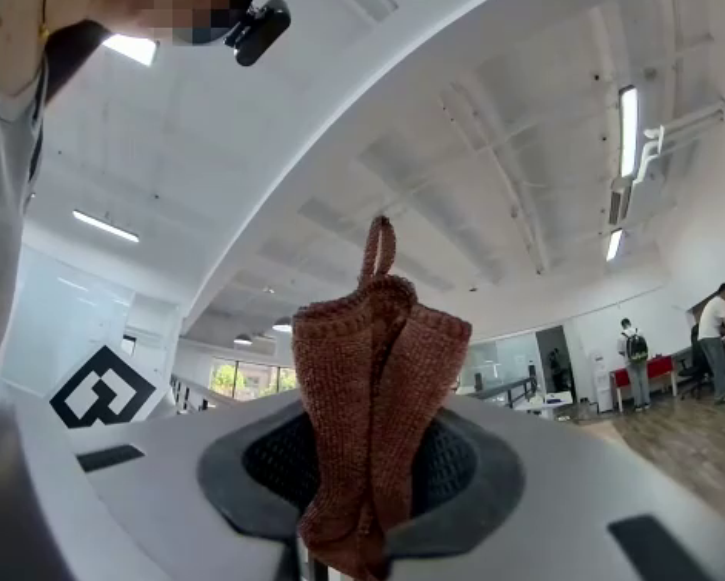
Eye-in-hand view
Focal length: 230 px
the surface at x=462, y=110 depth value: 1.94 m.
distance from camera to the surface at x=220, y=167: 2.84 m.
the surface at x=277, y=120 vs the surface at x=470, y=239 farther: The surface at x=470, y=239.
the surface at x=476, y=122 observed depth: 2.03 m.
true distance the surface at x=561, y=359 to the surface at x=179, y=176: 9.43 m.
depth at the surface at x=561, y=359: 5.15 m.
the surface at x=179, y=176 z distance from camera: 2.89 m.
